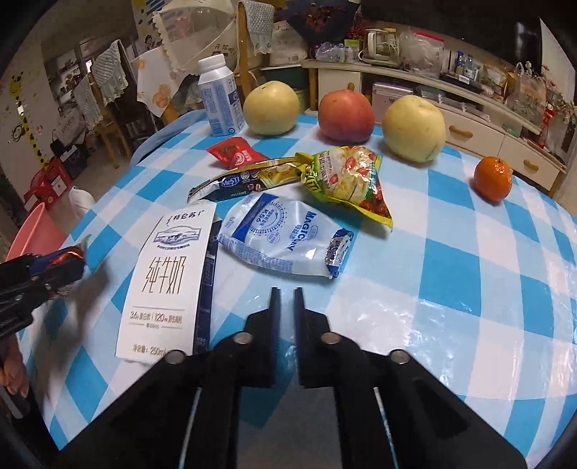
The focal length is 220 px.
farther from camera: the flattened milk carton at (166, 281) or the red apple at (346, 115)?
The red apple.
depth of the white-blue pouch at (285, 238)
14.5 cm.
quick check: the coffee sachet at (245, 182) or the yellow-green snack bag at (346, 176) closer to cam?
The yellow-green snack bag.
